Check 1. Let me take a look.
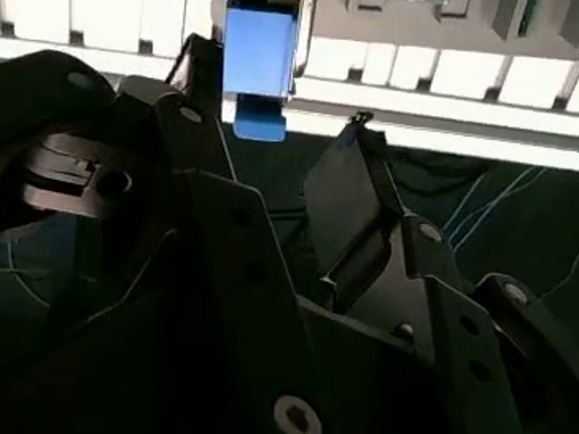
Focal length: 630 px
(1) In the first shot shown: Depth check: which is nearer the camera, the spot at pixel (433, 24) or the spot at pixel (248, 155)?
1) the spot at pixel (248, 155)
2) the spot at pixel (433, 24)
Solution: 2
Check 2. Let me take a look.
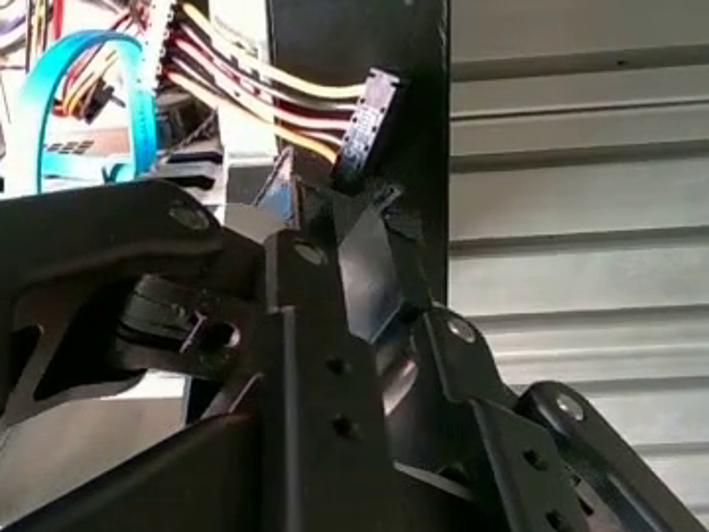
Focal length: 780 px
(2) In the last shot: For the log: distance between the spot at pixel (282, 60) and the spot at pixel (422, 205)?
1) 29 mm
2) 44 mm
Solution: 2
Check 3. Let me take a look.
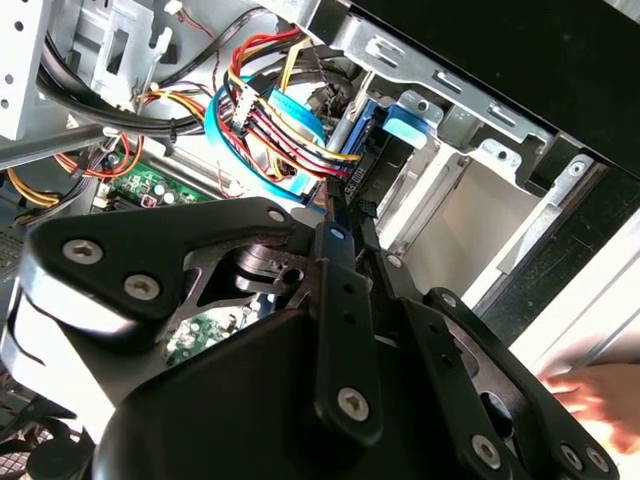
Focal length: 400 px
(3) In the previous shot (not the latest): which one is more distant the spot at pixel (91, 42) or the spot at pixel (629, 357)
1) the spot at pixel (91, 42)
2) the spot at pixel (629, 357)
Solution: 2
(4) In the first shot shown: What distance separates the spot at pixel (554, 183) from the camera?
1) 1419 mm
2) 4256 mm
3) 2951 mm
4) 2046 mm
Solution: 1
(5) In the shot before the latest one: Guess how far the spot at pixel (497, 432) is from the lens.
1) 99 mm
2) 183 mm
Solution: 1
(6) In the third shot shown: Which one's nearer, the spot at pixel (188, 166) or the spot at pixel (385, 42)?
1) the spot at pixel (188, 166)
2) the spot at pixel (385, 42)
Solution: 2
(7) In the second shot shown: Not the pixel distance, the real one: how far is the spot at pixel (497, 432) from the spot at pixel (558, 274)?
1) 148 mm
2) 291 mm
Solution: 2
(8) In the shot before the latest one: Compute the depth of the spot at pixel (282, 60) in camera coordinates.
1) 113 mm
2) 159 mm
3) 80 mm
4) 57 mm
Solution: 2
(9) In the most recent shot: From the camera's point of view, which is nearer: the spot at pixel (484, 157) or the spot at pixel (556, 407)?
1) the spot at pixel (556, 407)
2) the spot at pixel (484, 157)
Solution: 1
